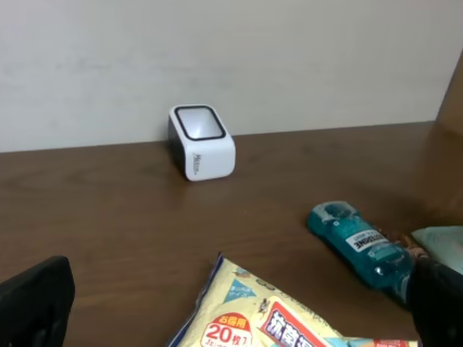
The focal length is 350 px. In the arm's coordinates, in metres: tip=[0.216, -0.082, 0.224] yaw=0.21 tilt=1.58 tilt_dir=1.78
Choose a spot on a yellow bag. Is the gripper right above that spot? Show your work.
Yellow bag: at (252, 314)
Spot straight below the gripper: below the picture
Offset right in the picture ≈ 0.039 m
Offset up in the picture ≈ 0.135 m
Picture right, in the arm's axes = (cos(yaw), sin(yaw)) = (cos(0.21), sin(0.21)) = (0.978, 0.208)
Picture up, in the arm's axes = (-sin(yaw), cos(yaw)) = (-0.208, 0.978)
Move = offset right × picture right + offset up × picture up = 0.039 × (0.978, 0.208) + 0.135 × (-0.208, 0.978) = (0.010, 0.140) m
New position = tip + move = (0.216, -0.082) + (0.010, 0.140) = (0.226, 0.058) m
Distance to move = √(0.010² + 0.140²) = 0.140 m
Lined up (within 0.02 m)? 0.140 ≥ 0.02, so no
